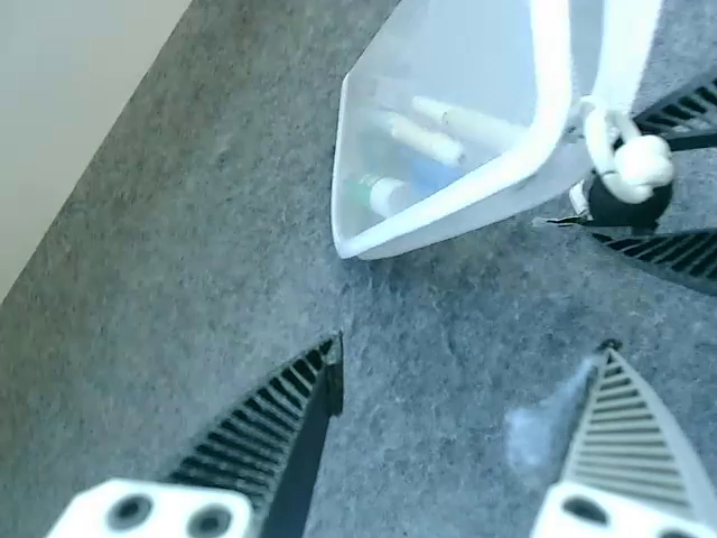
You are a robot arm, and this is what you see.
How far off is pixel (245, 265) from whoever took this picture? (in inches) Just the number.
14.3
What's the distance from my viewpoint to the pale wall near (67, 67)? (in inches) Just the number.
15.6
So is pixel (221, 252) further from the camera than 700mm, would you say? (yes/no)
No.
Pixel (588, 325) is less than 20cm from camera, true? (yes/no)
No.
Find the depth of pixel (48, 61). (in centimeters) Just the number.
38.2
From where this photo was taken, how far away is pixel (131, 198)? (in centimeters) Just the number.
42.3
